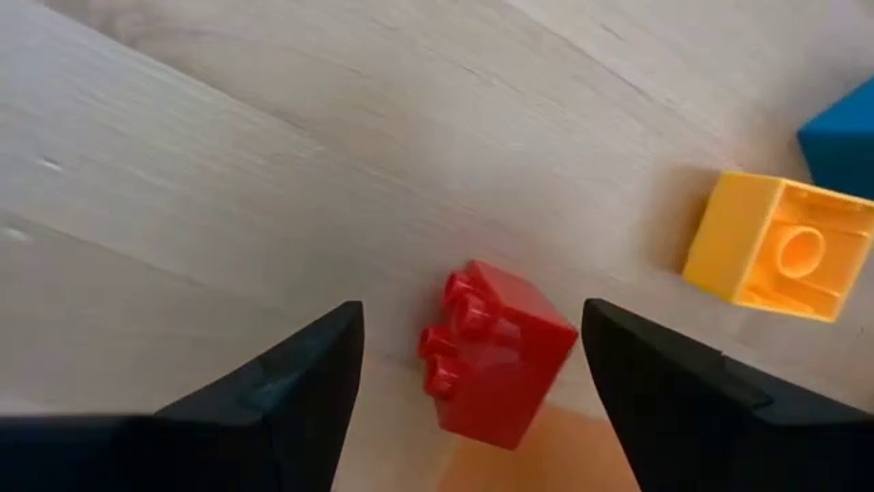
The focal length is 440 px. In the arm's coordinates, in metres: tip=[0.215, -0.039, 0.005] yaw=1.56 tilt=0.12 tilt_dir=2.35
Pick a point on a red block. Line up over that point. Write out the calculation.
Red block: pixel (496, 349)
Spot straight below the gripper: (481, 322)
Error right in the picture: about 0.001 m
Error up in the picture: about 0.001 m
Picture right, in the arm's axes = (cos(yaw), sin(yaw)) = (cos(1.56), sin(1.56)) = (0.011, 1.000)
Picture up, in the arm's axes = (-sin(yaw), cos(yaw)) = (-1.000, 0.011)
Move = error right * picture right + error up * picture up = 0.001 * (0.011, 1.000) + 0.001 * (-1.000, 0.011) = (-0.001, 0.001) m
New position = tip + move = (0.215, -0.039) + (-0.001, 0.001) = (0.214, -0.038) m
Distance to move = sqrt((-0.001)^2 + 0.001^2) = 0.001 m
Lined up already (within 0.02 m)? 0.001 < 0.02, so yes
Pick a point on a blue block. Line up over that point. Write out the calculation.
Blue block: pixel (836, 138)
Spot straight below the gripper: (481, 322)
Error right in the picture: about 0.094 m
Error up in the picture: about 0.045 m
Picture right, in the arm's axes = (cos(yaw), sin(yaw)) = (cos(1.56), sin(1.56)) = (0.011, 1.000)
Picture up, in the arm's axes = (-sin(yaw), cos(yaw)) = (-1.000, 0.011)
Move = error right * picture right + error up * picture up = 0.094 * (0.011, 1.000) + 0.045 * (-1.000, 0.011) = (-0.044, 0.094) m
New position = tip + move = (0.215, -0.039) + (-0.044, 0.094) = (0.171, 0.055) m
Distance to move = sqrt((-0.044)^2 + 0.094^2) = 0.104 m
Lined up already (within 0.02 m)? 0.104 >= 0.02, so no
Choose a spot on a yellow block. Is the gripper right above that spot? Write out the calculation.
Yellow block: pixel (781, 245)
Spot straight below the gripper: (481, 322)
Error right in the picture: about 0.073 m
Error up in the picture: about 0.020 m
Picture right, in the arm's axes = (cos(yaw), sin(yaw)) = (cos(1.56), sin(1.56)) = (0.011, 1.000)
Picture up, in the arm's axes = (-sin(yaw), cos(yaw)) = (-1.000, 0.011)
Move = error right * picture right + error up * picture up = 0.073 * (0.011, 1.000) + 0.020 * (-1.000, 0.011) = (-0.019, 0.073) m
New position = tip + move = (0.215, -0.039) + (-0.019, 0.073) = (0.196, 0.034) m
Distance to move = sqrt((-0.019)^2 + 0.073^2) = 0.075 m
Lined up (within 0.02 m)? 0.075 >= 0.02, so no
